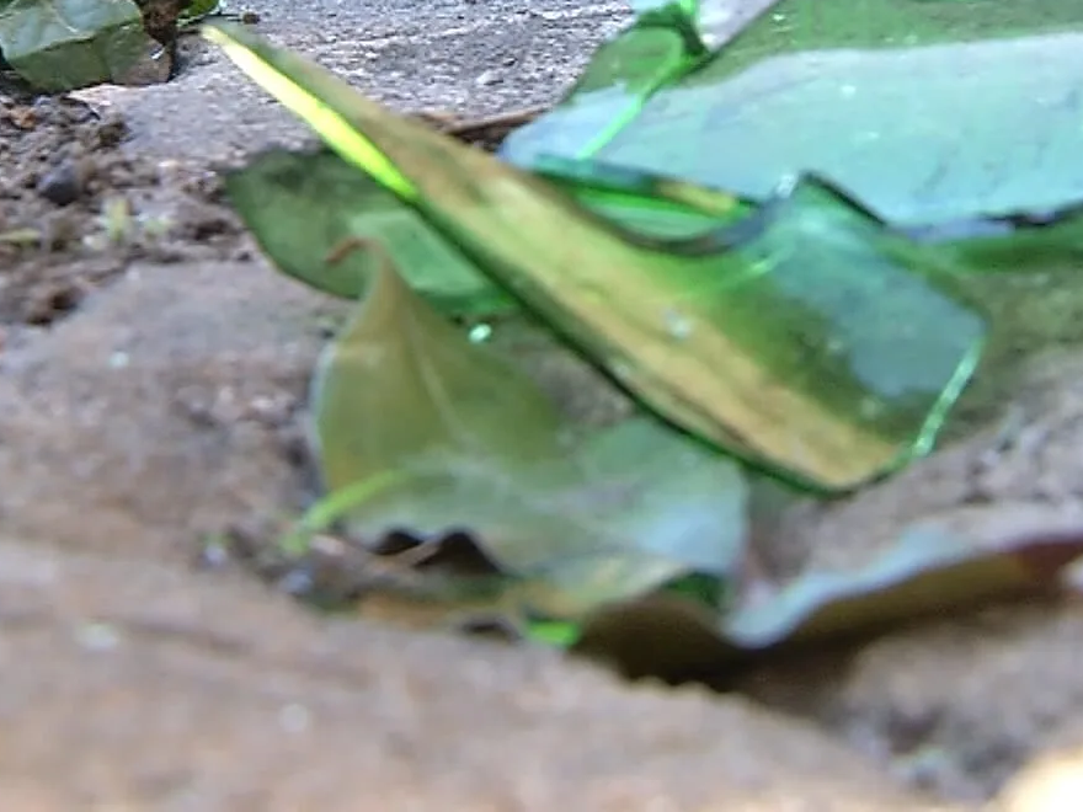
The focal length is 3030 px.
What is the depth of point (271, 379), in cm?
29.5
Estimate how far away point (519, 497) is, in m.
0.277
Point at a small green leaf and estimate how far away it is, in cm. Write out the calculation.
Location: (507, 463)
Edge pixels: (319, 373), (730, 562)
Size in the image = sqrt((730 - 319)^2 + (562 - 373)^2) = 452 px
Real size ≈ 4.2 cm
Distance from the camera = focal length * real size / size in the image = 3030 * 4.2 / 452 = 28.2 cm
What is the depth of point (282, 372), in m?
0.296
